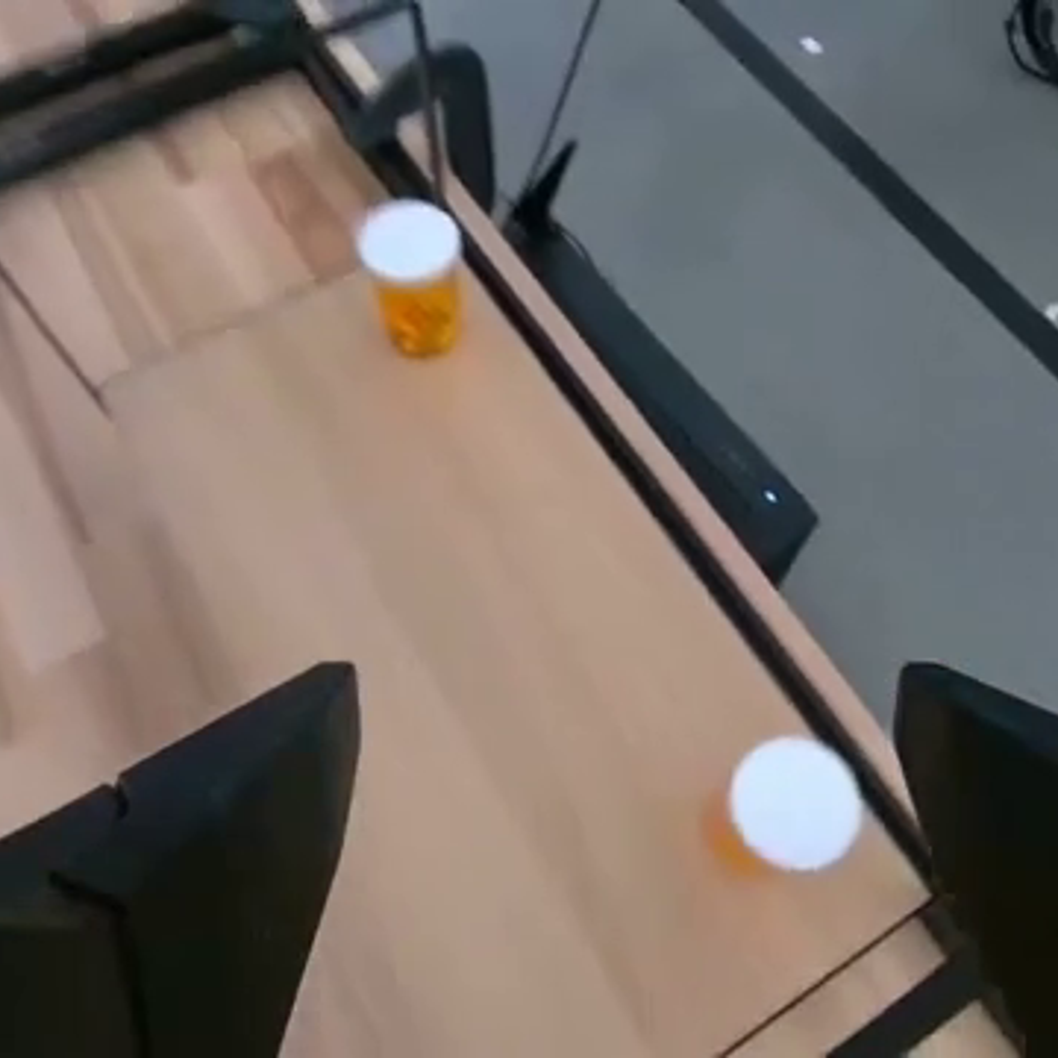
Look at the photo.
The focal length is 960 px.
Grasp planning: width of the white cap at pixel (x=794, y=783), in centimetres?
4.3 centimetres
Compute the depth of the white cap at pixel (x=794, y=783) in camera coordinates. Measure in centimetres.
32.9 centimetres
